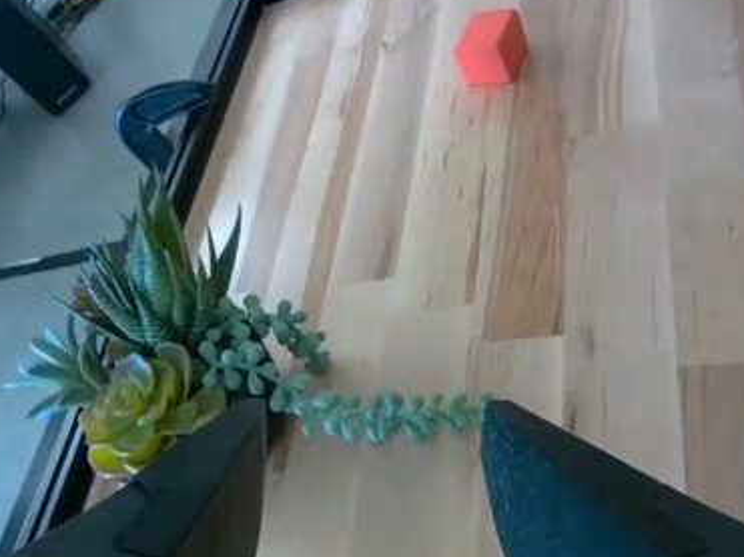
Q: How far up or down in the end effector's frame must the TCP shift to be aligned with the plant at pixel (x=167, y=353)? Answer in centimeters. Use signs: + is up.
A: -6.1
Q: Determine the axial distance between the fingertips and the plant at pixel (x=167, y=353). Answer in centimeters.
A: 17.9
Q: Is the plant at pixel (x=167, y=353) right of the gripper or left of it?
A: left
